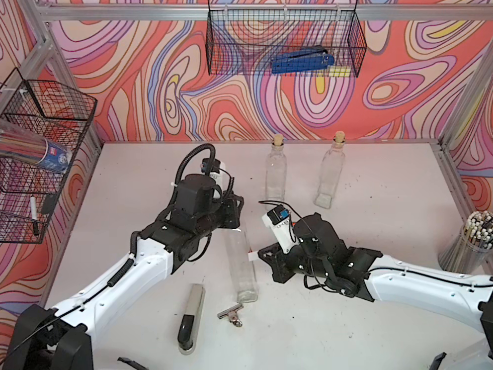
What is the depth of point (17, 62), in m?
0.857
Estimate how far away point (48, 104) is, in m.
0.989
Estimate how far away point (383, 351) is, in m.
0.831
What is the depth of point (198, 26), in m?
0.963
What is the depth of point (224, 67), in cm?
105.3
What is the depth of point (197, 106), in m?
1.164
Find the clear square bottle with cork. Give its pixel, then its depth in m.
(332, 170), 0.939 m
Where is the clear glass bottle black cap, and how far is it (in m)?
(235, 246), 0.830 m
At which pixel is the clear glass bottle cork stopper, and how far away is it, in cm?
(276, 155), 90.2 cm
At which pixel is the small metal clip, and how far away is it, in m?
(231, 313), 0.858 m
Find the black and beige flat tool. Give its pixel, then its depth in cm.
(189, 323), 81.1 cm
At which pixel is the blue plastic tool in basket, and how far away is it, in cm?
(314, 60), 91.6 cm
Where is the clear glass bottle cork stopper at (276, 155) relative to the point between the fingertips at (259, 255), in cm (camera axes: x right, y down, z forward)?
4.1, -23.0, 7.7
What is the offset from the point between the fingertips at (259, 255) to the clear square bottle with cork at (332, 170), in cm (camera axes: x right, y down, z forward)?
18.9, -19.5, 11.3
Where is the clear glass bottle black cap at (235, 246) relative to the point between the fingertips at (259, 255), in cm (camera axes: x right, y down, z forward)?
-5.5, -1.8, 0.4
